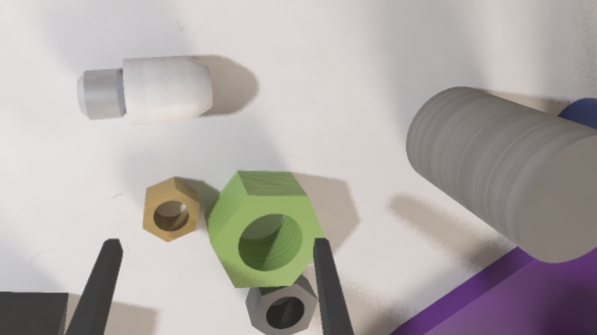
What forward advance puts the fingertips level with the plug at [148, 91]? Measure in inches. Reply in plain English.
In the gripper's forward direction, the gap from the tips to the plug at [148, 91] measures 1.0 inches.

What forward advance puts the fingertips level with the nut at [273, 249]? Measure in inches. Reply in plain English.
In the gripper's forward direction, the gap from the tips to the nut at [273, 249] measures 0.8 inches.

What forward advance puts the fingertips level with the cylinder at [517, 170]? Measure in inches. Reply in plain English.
In the gripper's forward direction, the gap from the tips to the cylinder at [517, 170] measures 0.4 inches.

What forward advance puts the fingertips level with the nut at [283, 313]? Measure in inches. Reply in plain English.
In the gripper's forward direction, the gap from the tips to the nut at [283, 313] measures 0.4 inches.

